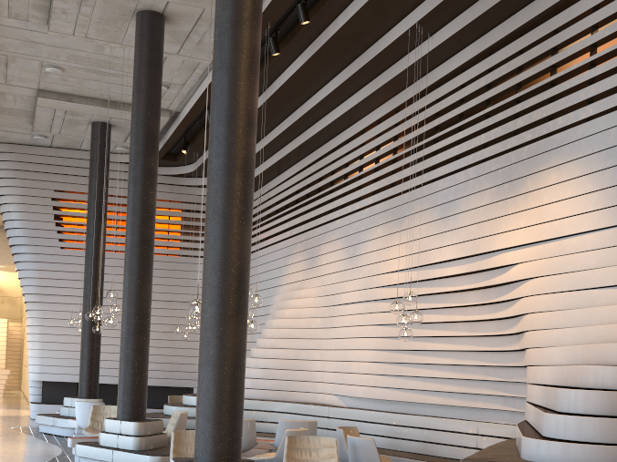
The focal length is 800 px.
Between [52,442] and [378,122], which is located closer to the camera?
[378,122]

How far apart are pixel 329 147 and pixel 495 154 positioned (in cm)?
526

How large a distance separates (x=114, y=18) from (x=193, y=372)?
32.8ft

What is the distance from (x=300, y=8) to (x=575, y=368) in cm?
602

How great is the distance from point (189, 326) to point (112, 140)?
4.16 m

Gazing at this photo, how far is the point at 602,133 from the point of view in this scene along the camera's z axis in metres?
7.55

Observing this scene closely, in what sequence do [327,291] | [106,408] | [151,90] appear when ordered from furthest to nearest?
[327,291] > [106,408] > [151,90]

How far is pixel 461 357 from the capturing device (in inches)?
399

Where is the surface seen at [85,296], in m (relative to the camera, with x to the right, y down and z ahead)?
(-4.26, 1.25, 15.36)

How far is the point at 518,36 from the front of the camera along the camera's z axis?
9.26 m

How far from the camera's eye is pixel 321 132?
45.3 ft

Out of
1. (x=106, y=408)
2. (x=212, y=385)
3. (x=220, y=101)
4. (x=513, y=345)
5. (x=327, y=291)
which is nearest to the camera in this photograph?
(x=212, y=385)

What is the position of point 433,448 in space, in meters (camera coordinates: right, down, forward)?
(1.68, 2.91, 10.52)

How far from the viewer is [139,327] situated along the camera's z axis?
405 inches

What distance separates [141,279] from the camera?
10378 millimetres

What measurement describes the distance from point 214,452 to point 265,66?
7754 millimetres

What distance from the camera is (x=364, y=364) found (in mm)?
11786

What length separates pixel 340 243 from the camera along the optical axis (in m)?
13.0

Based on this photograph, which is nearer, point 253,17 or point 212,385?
point 212,385

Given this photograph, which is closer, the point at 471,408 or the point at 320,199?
the point at 471,408

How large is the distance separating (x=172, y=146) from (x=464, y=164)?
9.27m

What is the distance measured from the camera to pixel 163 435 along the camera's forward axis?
1032 cm

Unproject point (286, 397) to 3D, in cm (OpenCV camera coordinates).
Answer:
(-38, 280, 1335)
